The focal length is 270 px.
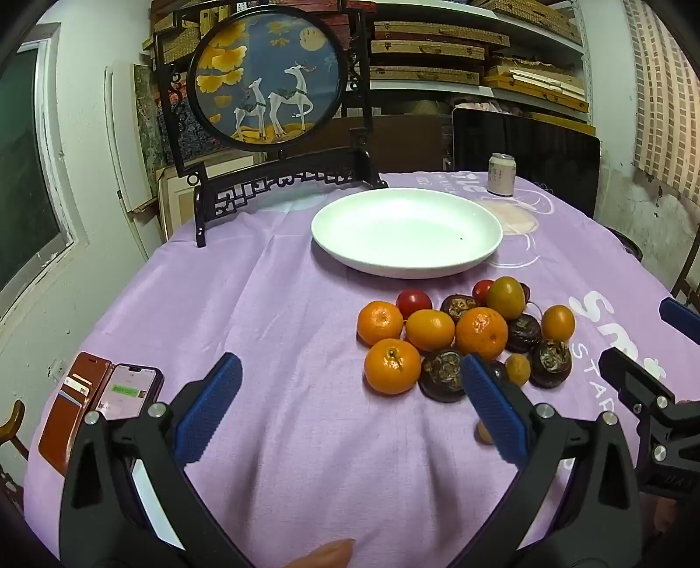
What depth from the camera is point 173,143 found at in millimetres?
359

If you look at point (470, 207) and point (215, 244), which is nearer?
point (470, 207)

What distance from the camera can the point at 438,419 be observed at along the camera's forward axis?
6.26 inches

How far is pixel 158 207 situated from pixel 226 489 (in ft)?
5.23

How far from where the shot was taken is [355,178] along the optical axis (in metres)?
0.58

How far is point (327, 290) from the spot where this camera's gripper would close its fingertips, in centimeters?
15.9

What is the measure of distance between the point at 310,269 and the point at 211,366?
16.4 centimetres

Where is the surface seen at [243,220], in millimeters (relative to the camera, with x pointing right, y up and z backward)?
(-203, 107, -478)

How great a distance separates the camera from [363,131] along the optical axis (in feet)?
1.70

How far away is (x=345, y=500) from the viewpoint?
0.389 ft

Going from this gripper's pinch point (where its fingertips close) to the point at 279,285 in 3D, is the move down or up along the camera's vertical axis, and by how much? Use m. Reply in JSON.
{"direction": "up", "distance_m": 0.025}

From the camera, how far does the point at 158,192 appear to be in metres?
1.12

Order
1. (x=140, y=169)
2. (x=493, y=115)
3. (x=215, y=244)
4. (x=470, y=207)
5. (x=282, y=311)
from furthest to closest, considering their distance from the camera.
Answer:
(x=140, y=169) → (x=493, y=115) → (x=215, y=244) → (x=470, y=207) → (x=282, y=311)

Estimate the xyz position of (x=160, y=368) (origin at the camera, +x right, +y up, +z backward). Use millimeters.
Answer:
(-186, -90, -204)

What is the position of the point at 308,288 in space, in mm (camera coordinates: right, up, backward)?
(-46, -12, -290)

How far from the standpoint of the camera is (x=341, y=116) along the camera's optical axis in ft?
3.57

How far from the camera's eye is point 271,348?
22.5 centimetres

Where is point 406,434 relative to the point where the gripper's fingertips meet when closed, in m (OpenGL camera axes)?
(0.037, -0.069, -0.022)

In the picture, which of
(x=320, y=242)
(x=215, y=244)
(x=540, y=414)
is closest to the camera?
(x=540, y=414)

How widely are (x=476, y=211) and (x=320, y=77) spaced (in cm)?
38.4

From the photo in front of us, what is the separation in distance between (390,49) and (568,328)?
1.25 meters

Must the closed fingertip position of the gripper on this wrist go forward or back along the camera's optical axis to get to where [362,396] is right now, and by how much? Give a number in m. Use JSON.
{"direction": "forward", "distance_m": 0.051}

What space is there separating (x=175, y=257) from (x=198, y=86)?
0.31 meters

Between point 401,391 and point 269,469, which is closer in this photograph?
point 269,469

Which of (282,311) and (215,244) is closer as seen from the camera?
(282,311)

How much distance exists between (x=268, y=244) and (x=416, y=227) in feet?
0.71

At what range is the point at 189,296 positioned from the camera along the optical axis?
29.7cm
